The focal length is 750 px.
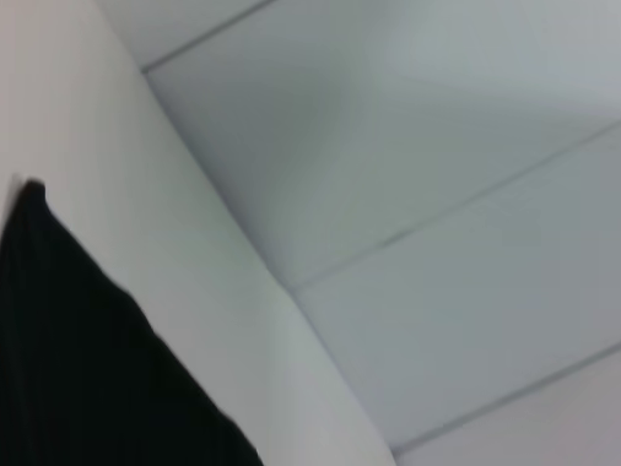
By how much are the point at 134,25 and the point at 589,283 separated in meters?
0.736

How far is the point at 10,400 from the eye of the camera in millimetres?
330

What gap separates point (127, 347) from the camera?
0.465m

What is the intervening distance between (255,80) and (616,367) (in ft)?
2.331

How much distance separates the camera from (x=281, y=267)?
3.350ft

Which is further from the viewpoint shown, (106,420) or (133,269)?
(133,269)

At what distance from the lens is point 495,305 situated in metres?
1.110

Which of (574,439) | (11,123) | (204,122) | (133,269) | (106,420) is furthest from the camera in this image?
(574,439)

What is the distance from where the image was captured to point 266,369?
764 millimetres

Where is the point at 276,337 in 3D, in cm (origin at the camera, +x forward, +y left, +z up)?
(86.8, 3.9, -12.2)

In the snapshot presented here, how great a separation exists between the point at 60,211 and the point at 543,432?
88.7cm

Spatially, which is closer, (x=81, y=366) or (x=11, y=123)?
(x=81, y=366)

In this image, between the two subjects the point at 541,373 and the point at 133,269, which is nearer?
the point at 133,269

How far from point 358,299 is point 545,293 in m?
0.278

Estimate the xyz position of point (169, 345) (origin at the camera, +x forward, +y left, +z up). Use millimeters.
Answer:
(548, 103, -82)

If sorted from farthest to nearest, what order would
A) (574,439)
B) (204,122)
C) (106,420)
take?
1. (574,439)
2. (204,122)
3. (106,420)

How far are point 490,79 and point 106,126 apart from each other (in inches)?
19.62

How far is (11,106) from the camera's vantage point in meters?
0.482

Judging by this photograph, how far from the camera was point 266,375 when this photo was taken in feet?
2.466

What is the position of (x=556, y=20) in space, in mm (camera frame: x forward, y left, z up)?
(902, -294, 255)

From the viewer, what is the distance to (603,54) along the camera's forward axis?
0.935 metres

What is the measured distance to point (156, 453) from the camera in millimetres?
437

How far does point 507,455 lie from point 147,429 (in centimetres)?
82.7
